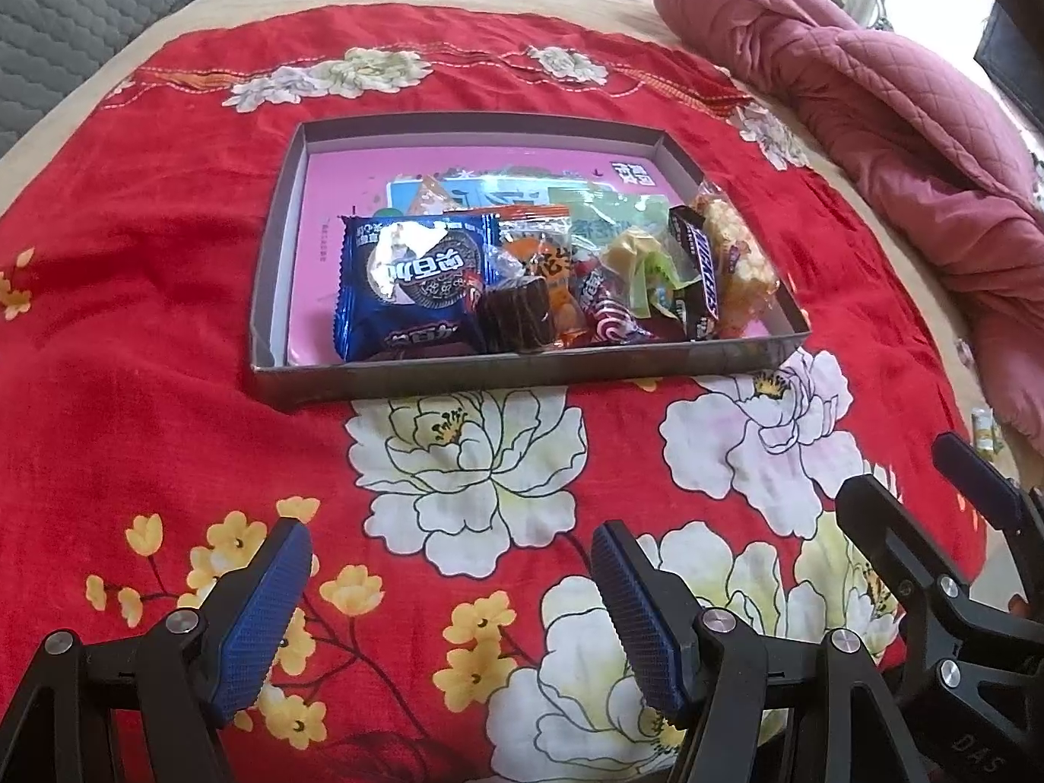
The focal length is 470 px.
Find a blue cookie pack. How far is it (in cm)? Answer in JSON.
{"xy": [412, 277], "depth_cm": 18.3}
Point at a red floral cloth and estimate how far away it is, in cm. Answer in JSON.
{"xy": [450, 668], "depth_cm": 15.3}
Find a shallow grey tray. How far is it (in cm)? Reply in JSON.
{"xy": [281, 384], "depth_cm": 18.8}
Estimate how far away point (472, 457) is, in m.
0.20
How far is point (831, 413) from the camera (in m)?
0.22
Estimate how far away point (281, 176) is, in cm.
25.0
